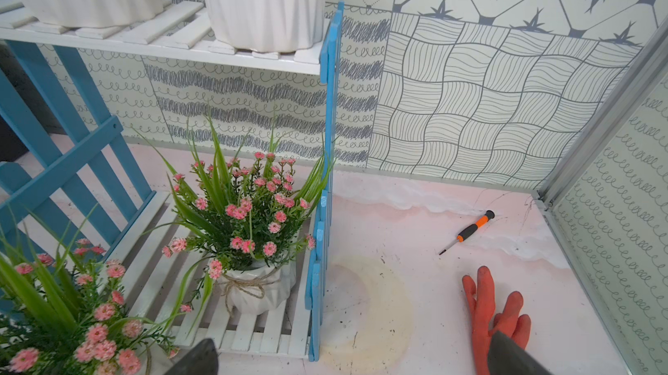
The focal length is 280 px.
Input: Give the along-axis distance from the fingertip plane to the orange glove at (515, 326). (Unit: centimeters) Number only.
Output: 17.4
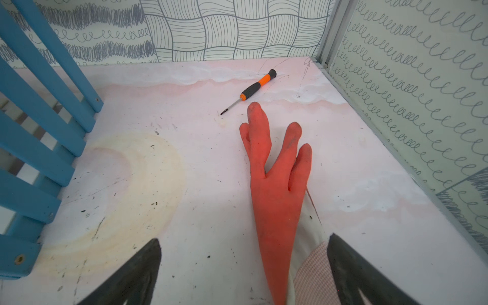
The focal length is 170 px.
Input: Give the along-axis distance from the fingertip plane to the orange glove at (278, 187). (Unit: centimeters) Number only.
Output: 6.8
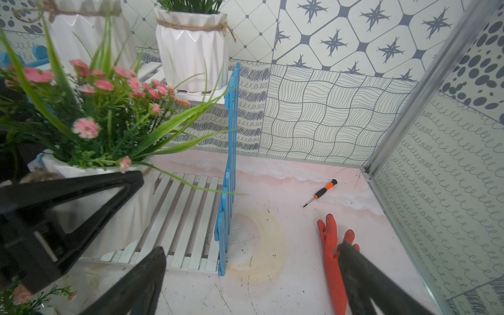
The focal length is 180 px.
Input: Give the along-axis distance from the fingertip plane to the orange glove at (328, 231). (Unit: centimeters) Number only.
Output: 20.1
